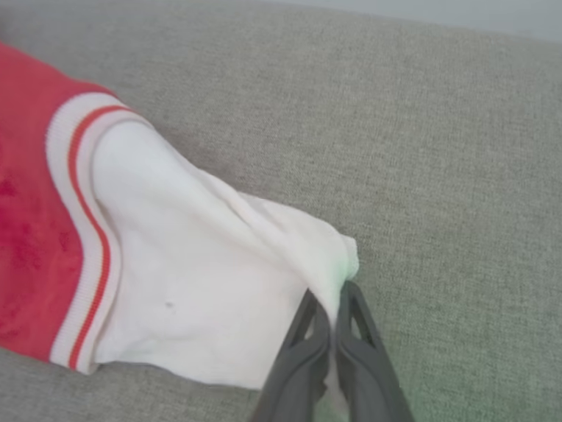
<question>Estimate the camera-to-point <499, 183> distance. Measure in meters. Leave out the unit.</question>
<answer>0.163</answer>
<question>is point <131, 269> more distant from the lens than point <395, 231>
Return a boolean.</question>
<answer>false</answer>
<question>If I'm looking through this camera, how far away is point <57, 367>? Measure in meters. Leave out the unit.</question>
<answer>0.143</answer>
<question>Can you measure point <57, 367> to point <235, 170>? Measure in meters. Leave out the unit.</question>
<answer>0.106</answer>
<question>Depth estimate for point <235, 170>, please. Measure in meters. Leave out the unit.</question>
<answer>0.179</answer>
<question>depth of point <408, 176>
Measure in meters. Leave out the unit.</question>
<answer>0.169</answer>
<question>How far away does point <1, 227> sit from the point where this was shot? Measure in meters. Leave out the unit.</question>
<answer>0.143</answer>
